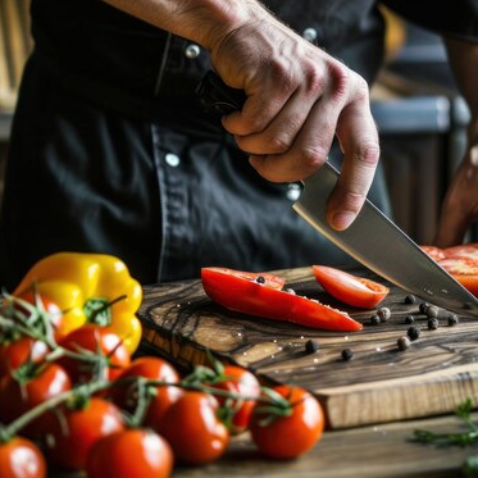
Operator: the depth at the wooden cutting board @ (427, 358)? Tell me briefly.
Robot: About 3.7ft from the camera.
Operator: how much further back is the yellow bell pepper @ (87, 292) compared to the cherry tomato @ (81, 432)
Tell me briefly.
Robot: 0.5ft behind.
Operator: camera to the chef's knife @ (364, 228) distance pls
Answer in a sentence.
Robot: It's about 4.0ft away.
